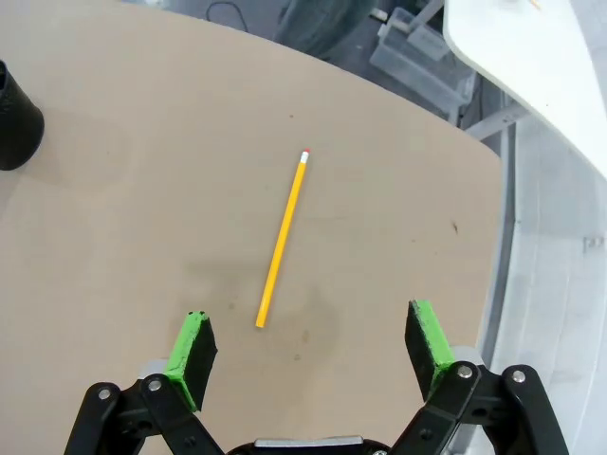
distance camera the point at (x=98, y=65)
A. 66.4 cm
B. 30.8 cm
B.
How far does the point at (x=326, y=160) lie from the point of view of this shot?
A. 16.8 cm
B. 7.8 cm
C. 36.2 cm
C.
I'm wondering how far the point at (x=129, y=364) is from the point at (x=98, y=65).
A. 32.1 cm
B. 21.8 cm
A.
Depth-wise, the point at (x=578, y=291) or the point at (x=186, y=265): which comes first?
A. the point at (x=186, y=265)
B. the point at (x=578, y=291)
A.
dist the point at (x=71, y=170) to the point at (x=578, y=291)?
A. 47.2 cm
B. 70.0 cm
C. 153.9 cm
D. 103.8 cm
C.
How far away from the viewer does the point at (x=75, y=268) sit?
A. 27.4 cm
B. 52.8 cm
A.
